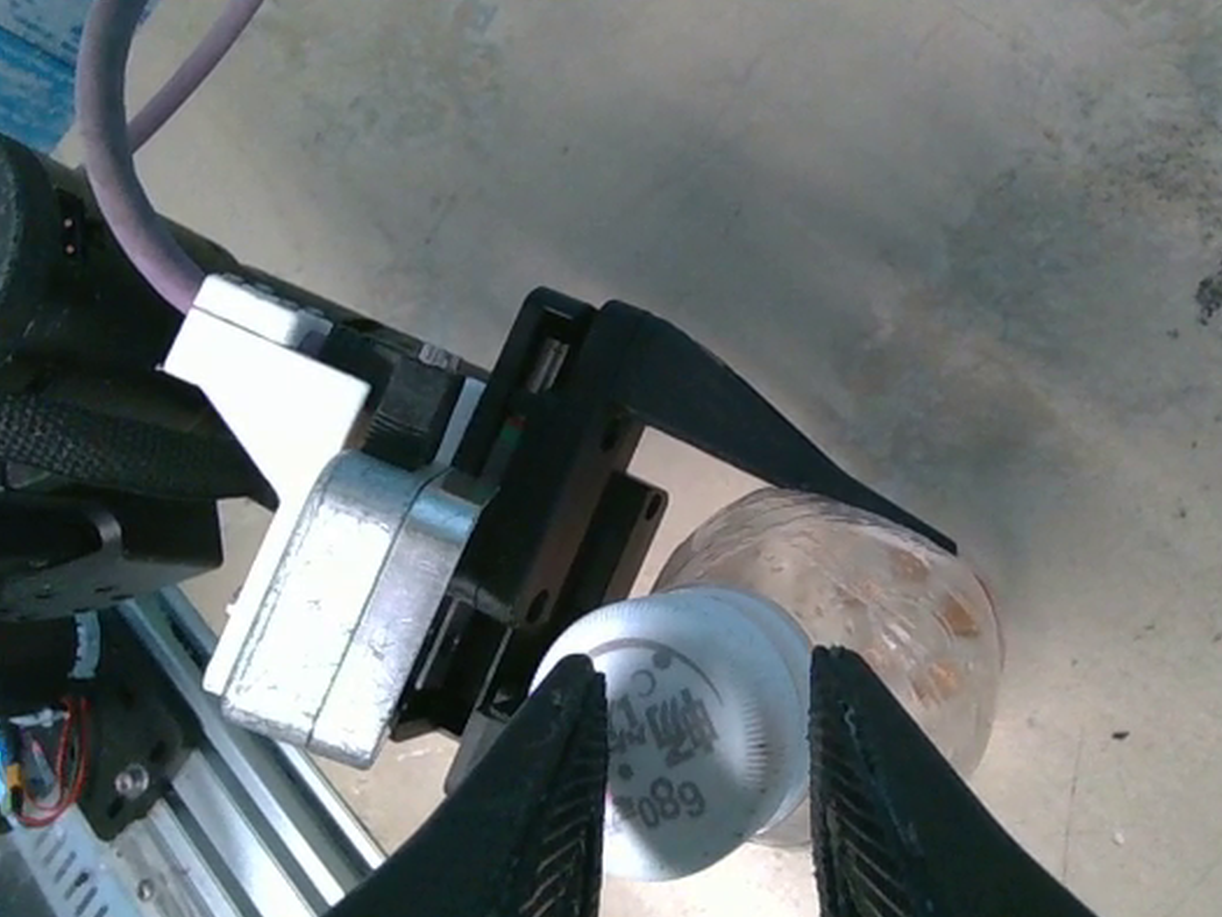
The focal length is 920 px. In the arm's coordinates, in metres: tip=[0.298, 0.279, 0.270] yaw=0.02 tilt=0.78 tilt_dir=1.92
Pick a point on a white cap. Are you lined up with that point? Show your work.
White cap: at (704, 666)
Going straight down, the gripper lands at: (732, 692)
Error right in the image: about -0.003 m
Error up in the image: about 0.002 m
Image right, in the arm's axes = (cos(yaw), sin(yaw)) = (cos(0.02), sin(0.02)) = (1.000, 0.020)
Image up, in the arm's axes = (-sin(yaw), cos(yaw)) = (-0.020, 1.000)
Move = error right * image right + error up * image up = -0.003 * (1.000, 0.020) + 0.002 * (-0.020, 1.000) = (-0.003, 0.002) m
Target = tip + move = (0.298, 0.279) + (-0.003, 0.002) = (0.295, 0.281) m
Length of the move = sqrt((-0.003)^2 + 0.002^2) = 0.004 m
Lined up (within 0.02 m)? 0.004 < 0.02, so yes
